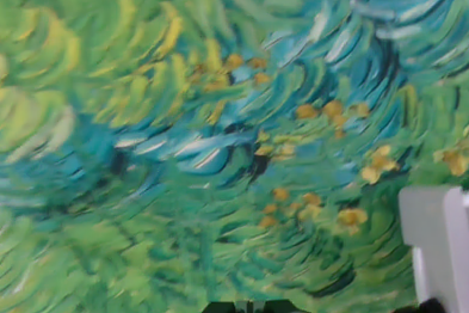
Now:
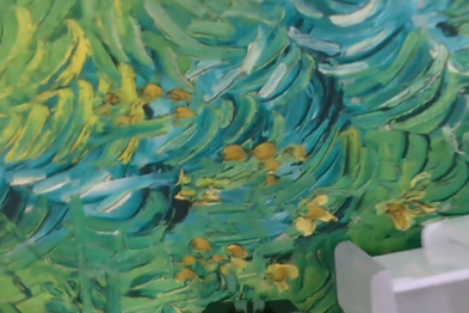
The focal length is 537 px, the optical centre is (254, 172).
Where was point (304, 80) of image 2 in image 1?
[365, 44]
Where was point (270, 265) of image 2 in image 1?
[341, 211]
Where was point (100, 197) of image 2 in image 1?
[192, 155]
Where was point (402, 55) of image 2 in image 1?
[450, 18]
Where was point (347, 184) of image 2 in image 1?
[407, 135]
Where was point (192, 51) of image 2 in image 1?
[267, 24]
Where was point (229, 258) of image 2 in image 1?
[305, 205]
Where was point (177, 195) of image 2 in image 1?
[257, 151]
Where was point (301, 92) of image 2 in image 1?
[362, 55]
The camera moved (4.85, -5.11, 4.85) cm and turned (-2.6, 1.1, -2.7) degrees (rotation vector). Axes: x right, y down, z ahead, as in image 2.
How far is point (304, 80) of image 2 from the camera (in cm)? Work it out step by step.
In image 1: (365, 44)
Lens distortion: small
Corrected for the turn = (365, 44) rotated by (2.6, -1.1, 2.7) degrees = (362, 24)
Disparity in x = 362 - 304 = 58 px
Pixels from centre = 362 - 254 = 108 px
Depth = (focal length * move right - pixels from centre * move ahead) / disparity = (537 * 4.85 - 108 * 4.85) / 58 = (2604.45 - 523.8) / 58 = 2080.65 / 58 = 35.9 cm
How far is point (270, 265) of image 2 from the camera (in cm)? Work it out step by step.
In image 1: (341, 211)
Lens distortion: small
Corrected for the turn = (341, 211) rotated by (2.6, -1.1, 2.7) degrees = (329, 190)
Disparity in y = 190 - 265 = -75 px
Pixels from centre = 190 - 172 = 18 px
Depth = (focal length * move down - pixels from centre * move ahead) / disparity = (537 * (-5.11) - 18 * 4.85) / (-75) = (-2744.07 - 87.3) / (-75) = -2831.37 / (-75) = 37.8 cm
